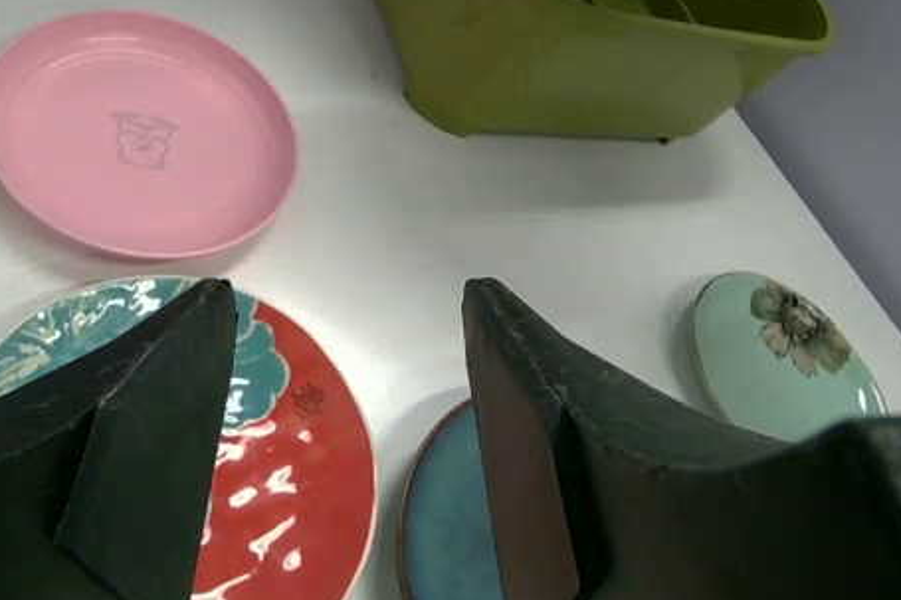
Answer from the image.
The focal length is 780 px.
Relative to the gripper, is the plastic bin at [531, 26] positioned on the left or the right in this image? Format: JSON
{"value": "right"}

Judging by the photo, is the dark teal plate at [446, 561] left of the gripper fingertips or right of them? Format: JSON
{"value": "right"}

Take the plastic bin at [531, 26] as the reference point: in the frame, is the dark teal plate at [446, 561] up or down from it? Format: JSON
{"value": "down"}

